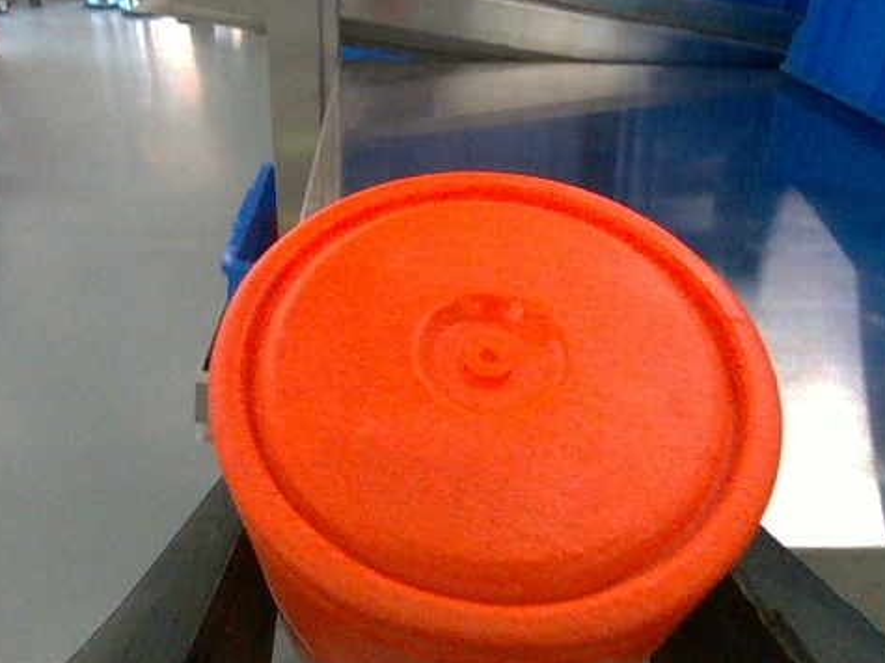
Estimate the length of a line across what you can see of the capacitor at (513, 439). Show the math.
Real size ≈ 4.7 cm
Edge pixels: (251, 544), (760, 341)
Size in the image = √((760 − 251)² + (544 − 341)²) = 548 px
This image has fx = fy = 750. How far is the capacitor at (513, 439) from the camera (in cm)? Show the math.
Distance = focal length × real size ÷ size in the image = 750 × 4.7 ÷ 548 = 6.4 cm
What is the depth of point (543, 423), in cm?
6.4
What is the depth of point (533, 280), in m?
0.069
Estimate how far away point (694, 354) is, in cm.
6.6
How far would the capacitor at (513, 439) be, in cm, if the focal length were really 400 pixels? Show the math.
Distance = focal length × real size ÷ size in the image = 400 × 4.7 ÷ 548 = 3.4 cm
